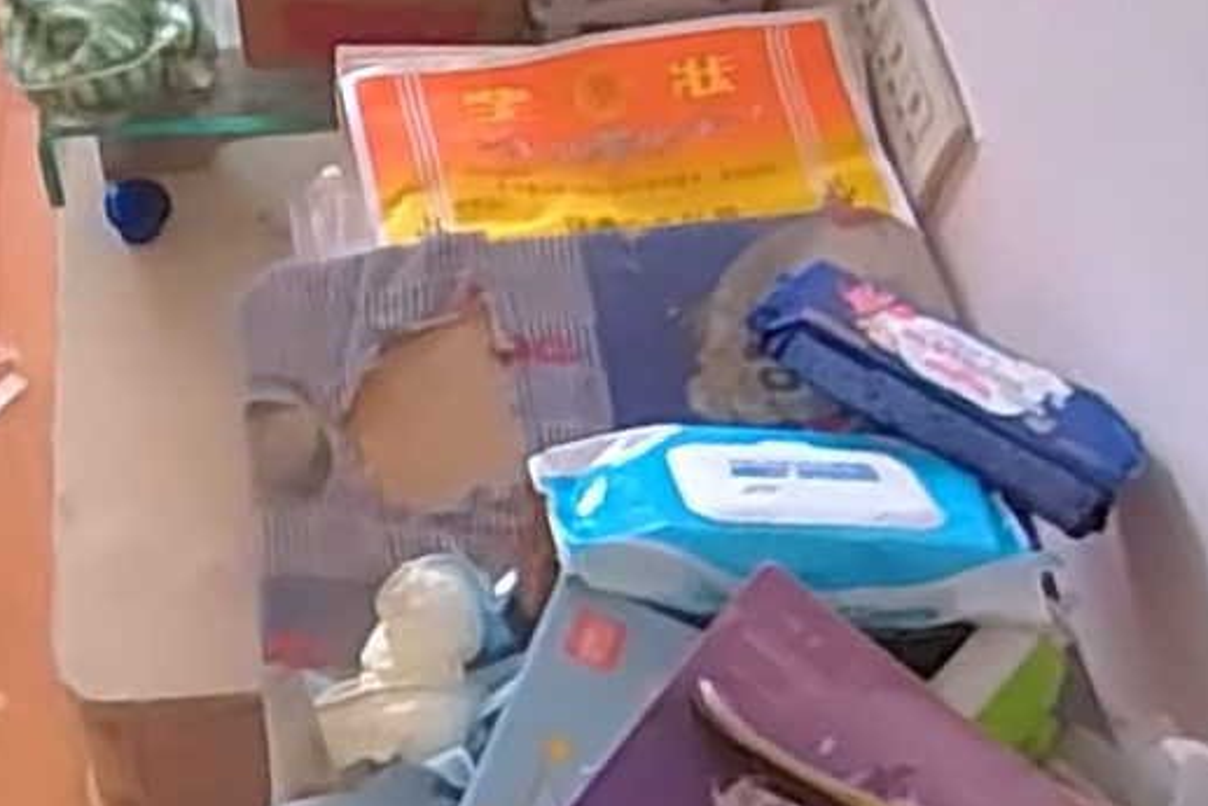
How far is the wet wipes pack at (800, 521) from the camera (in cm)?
65.4
